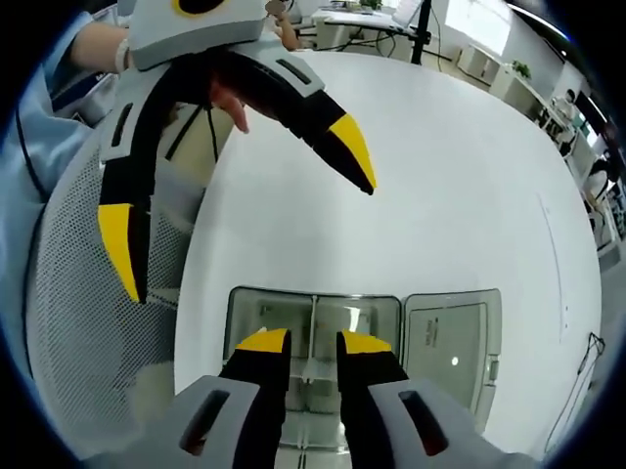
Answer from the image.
Estimate how far from the lens the surface at (352, 197) is. Report lengths in cm. Number only.
=> 20.6
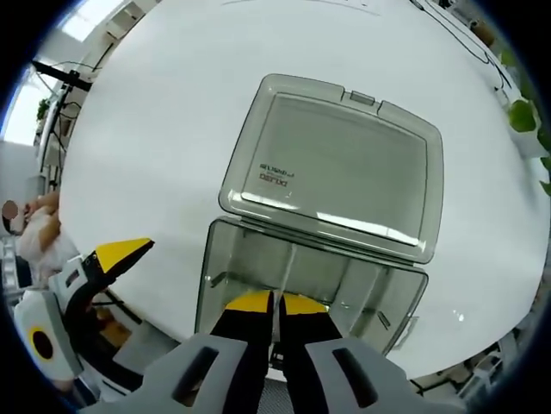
Estimate how far from the lens the surface at (249, 87) is. Report lengths in cm. Number only.
=> 15.3
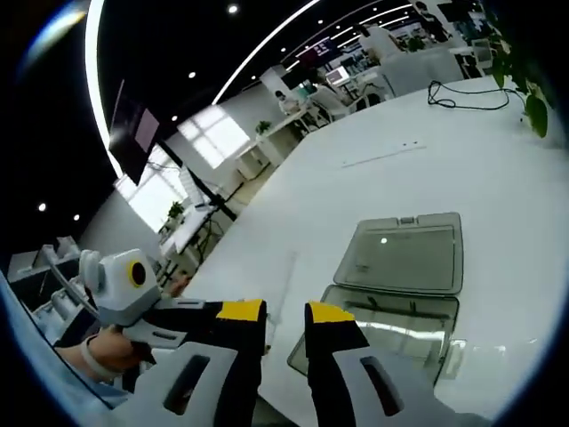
Estimate how far from the lens the box at (391, 334) is. Report lengths in cm. Number only.
=> 15.9
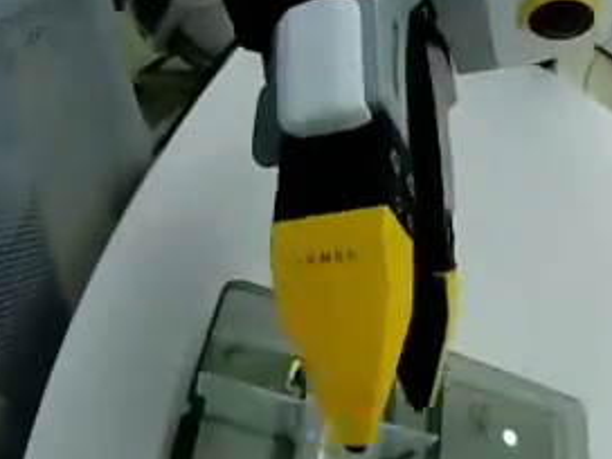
Estimate how far from the lens the surface at (338, 61) is. Report lengths in cm. Number only.
=> 8.3
